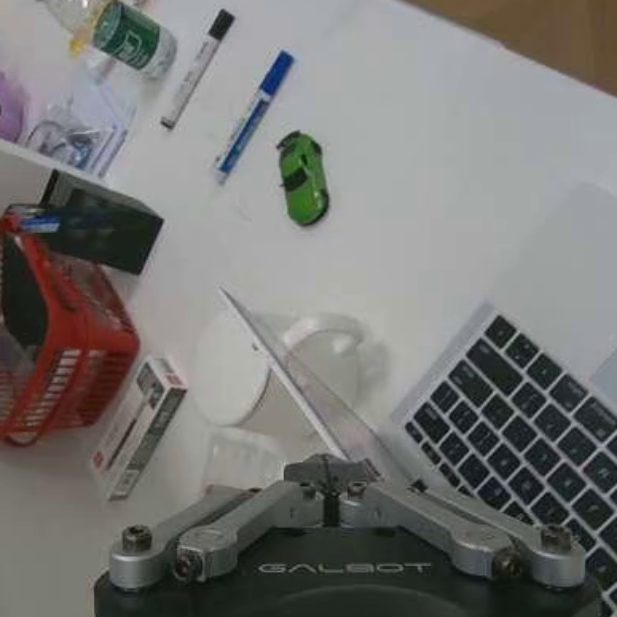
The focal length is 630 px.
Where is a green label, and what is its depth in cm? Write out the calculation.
Location: (125, 34)
Edges: (99, 19), (155, 50)
Span in the image = √((155 - 99)² + (50 - 19)²) = 64 px
Physical span ≈ 7.0 cm
Distance from the camera = focal length · physical span / span in the image = 630 · 7.0 / 64 = 68.9 cm
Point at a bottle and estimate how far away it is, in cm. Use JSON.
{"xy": [86, 10], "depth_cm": 68.2}
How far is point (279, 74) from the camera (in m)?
0.600
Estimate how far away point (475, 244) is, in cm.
42.8
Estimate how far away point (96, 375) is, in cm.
67.2
